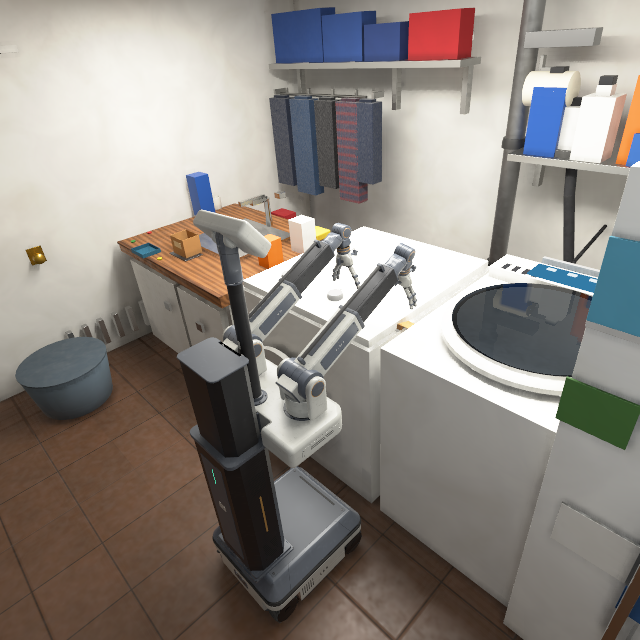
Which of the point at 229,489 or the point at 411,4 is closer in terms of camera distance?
the point at 229,489

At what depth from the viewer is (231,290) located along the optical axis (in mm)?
1464

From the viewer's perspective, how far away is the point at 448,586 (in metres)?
2.088

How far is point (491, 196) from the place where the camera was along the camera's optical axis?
343.2cm

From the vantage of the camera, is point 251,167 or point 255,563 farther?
point 251,167

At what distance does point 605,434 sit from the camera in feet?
4.044

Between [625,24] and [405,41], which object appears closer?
[625,24]

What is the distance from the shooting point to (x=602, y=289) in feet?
3.558

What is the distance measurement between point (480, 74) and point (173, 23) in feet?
7.308

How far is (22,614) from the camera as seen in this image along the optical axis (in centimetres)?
211.2

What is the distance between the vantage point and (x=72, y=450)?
296.0cm

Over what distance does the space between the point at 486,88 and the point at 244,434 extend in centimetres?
286.0

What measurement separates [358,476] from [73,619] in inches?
57.42

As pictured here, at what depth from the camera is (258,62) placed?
155.87 inches

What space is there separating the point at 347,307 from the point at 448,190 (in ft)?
7.920

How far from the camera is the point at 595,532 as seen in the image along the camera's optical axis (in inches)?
54.70

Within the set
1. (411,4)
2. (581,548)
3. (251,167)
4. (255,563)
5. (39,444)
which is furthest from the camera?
(251,167)

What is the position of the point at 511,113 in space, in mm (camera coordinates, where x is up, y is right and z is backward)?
(1265, 1173, -2836)

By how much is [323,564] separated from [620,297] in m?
1.651

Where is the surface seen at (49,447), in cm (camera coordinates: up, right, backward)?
(-82.5, -175.1, -299.6)

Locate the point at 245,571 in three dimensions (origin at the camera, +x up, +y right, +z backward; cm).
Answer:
(-105.6, -31.3, -194.4)

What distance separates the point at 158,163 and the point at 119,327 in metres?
1.358

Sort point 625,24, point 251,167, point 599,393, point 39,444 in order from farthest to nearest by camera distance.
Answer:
point 251,167
point 39,444
point 625,24
point 599,393
